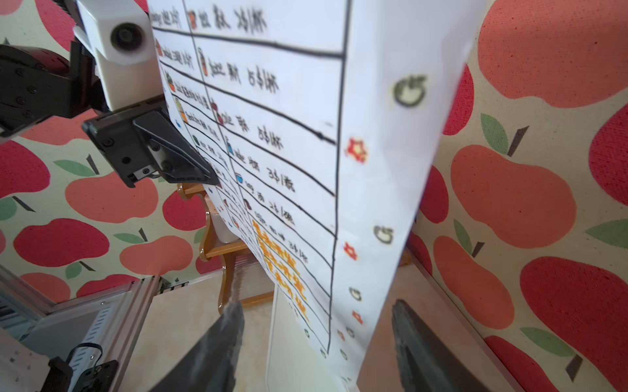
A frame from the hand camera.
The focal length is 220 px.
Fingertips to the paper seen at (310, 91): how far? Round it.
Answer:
about 0.08 meters
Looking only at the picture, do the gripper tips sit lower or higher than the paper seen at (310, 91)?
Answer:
lower
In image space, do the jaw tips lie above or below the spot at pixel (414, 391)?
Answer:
above
